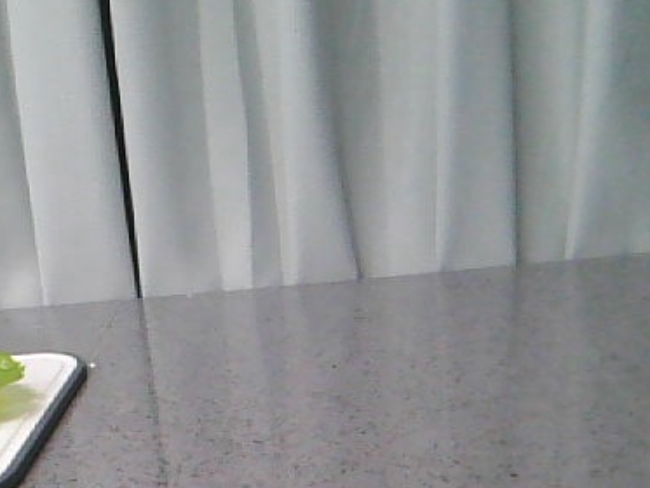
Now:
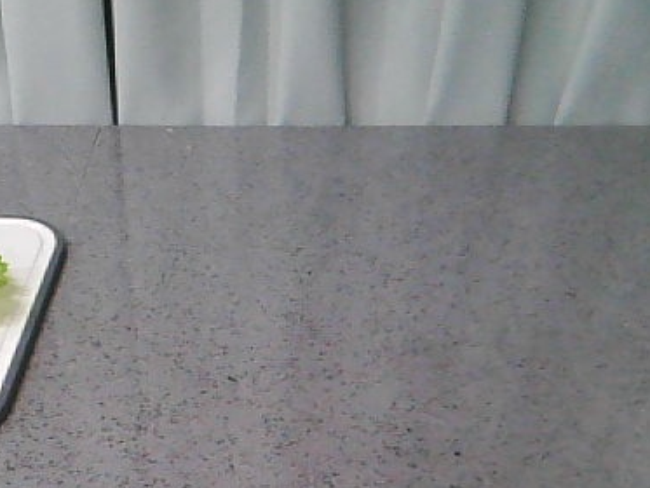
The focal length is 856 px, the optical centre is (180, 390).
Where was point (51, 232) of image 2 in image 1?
[73, 358]
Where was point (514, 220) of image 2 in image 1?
[540, 318]
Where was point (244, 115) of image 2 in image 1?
[261, 280]
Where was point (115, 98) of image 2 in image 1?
[139, 277]
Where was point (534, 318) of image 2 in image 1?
[576, 376]
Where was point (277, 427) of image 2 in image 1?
[309, 471]
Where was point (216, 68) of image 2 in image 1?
[230, 235]
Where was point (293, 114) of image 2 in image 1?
[307, 273]
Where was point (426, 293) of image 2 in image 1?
[457, 370]
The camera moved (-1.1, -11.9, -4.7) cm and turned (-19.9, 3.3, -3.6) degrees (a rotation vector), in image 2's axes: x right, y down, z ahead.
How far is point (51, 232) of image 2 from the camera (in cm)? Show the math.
Match in image 1: (73, 358)
Lens distortion: small
Corrected for the turn = (73, 358) rotated by (19.9, -3.3, 3.6) degrees = (24, 32)
Parallax in y = 32 - 232 = -200 px
Pixels from centre = 32 - 390 = -358 px
Depth = (focal length * move down - pixels from centre * move ahead) / parallax = (856 * (-11.9) - (-358) * (-4.7)) / (-200) = (-10186.4 - 1682.6) / (-200) = -11869 / (-200) = 59.3 cm
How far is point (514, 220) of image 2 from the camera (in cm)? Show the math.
Match in image 1: (540, 318)
Lens distortion: small
Corrected for the turn = (540, 318) rotated by (19.9, -3.3, 3.6) degrees = (526, 26)
Parallax in y = 26 - 220 = -194 px
Pixels from centre = 26 - 390 = -364 px
Depth = (focal length * move down - pixels from centre * move ahead) / parallax = (856 * (-11.9) - (-364) * (-4.7)) / (-194) = (-10186.4 - 1710.8) / (-194) = -11897.2 / (-194) = 61.3 cm
